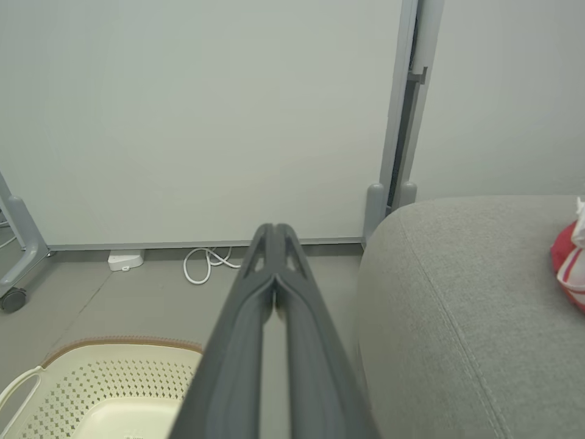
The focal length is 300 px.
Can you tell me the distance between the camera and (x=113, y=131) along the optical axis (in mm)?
658

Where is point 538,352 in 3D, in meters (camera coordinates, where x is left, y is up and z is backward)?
(-0.185, -0.100, -0.224)

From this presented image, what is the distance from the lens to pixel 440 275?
0.322 meters

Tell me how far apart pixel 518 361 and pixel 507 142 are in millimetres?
635

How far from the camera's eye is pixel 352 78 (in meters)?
0.615

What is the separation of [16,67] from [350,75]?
0.709 metres

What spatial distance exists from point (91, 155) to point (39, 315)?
42.5 cm

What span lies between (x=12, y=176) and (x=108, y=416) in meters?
0.642

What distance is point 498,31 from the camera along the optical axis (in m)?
0.572

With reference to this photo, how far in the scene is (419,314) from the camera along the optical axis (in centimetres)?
30.8

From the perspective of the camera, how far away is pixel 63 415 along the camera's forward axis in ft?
1.499

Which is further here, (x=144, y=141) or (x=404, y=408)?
(x=144, y=141)

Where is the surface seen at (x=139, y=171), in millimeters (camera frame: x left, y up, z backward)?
(376, 119, -712)

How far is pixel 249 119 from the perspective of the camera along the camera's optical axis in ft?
2.140

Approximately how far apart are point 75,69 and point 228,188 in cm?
40.8

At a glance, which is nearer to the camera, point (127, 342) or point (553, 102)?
point (127, 342)

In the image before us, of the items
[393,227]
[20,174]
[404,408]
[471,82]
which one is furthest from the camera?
[20,174]

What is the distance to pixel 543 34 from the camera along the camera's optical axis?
57.4 centimetres

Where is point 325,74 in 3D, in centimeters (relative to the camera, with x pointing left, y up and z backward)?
(-6.8, 29.8, -61.0)

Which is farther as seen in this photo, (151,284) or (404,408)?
(151,284)

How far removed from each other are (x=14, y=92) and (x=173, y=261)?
0.556 metres

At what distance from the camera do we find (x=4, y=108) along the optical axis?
0.623 m

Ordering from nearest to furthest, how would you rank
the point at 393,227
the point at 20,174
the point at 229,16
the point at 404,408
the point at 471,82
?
the point at 404,408 → the point at 393,227 → the point at 229,16 → the point at 471,82 → the point at 20,174
